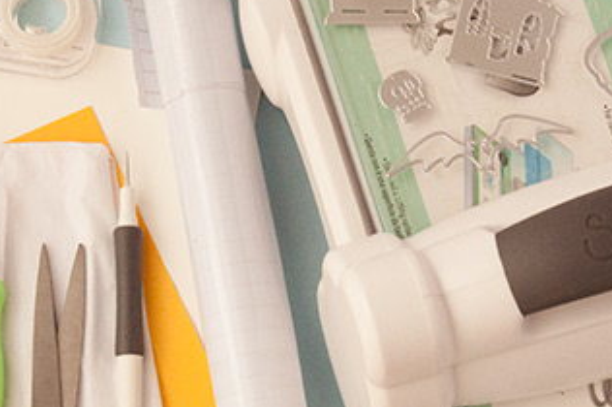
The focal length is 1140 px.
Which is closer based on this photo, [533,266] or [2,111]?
[533,266]

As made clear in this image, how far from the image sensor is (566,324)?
0.56 meters

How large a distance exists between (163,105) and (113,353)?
0.16 metres

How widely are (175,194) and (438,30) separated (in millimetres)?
195

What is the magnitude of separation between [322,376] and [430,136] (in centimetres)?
17

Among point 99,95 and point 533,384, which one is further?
point 99,95

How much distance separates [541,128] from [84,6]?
0.31 metres

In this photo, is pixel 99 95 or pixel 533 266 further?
pixel 99 95

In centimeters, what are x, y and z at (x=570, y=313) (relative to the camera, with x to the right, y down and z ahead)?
(13, 5, 56)

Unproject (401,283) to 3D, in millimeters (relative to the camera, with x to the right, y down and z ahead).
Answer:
(45, 38, 539)

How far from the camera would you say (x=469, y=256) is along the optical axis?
1.80ft

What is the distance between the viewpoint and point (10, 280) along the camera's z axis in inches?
26.8

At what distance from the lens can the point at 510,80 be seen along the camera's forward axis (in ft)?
2.10

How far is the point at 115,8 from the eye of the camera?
0.76m

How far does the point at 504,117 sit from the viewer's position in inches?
24.9

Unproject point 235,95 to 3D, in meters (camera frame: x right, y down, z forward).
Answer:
(-0.04, -0.07, 0.71)

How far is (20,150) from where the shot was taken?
0.71m

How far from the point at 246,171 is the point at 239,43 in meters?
0.10

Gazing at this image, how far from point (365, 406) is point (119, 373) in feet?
0.53

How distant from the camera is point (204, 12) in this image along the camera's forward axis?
725 mm

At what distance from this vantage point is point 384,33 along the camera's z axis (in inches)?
25.5
